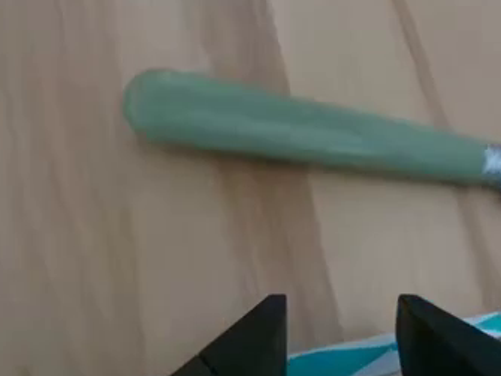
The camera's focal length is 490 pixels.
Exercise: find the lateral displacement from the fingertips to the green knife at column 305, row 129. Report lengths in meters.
Roughly 0.008 metres left.
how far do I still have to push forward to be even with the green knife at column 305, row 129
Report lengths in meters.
0.014 metres along the approach axis.
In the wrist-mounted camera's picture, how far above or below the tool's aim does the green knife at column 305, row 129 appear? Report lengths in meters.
Nudge it 0.039 metres up.
